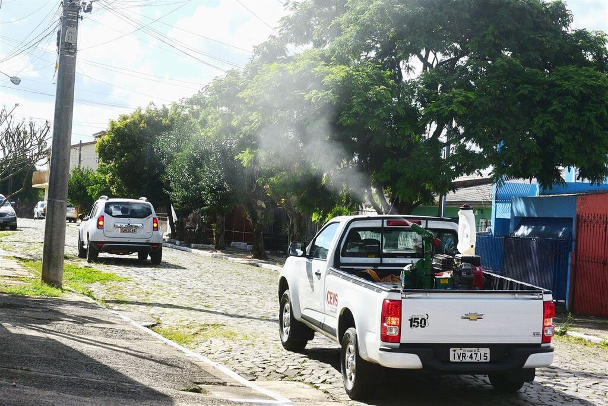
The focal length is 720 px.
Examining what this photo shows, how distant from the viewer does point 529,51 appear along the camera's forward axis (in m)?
17.9

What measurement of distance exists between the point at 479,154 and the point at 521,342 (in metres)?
10.5

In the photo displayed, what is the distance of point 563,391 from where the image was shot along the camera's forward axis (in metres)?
7.55

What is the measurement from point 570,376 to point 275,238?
27.9m

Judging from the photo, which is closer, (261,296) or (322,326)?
(322,326)

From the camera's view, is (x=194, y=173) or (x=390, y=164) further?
(x=194, y=173)

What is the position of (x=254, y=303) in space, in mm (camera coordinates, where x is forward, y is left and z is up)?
(13945, 959, -1941)

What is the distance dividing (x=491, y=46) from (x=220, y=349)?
1181cm

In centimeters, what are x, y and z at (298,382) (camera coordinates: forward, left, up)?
(752, 6, -187)

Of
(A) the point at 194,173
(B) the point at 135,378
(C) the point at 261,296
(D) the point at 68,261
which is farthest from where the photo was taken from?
(A) the point at 194,173

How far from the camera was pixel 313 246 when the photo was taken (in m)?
9.19

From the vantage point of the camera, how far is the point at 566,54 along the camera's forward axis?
18125 millimetres

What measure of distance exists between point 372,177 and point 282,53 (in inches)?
260

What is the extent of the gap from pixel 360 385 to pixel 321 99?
10.9 metres

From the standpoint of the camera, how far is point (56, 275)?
43.9 ft

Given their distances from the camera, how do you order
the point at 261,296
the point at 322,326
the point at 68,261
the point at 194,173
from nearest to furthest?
1. the point at 322,326
2. the point at 261,296
3. the point at 68,261
4. the point at 194,173

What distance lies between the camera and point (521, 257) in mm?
17797

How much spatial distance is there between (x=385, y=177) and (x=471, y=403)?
35.4 ft

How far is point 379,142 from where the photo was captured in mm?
16750

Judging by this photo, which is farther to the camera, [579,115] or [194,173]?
[194,173]

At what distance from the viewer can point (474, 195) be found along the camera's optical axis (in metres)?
30.8

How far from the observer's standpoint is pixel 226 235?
40.6 meters

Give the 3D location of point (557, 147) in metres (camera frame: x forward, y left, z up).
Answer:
(16.47, -5.80, 1.27)
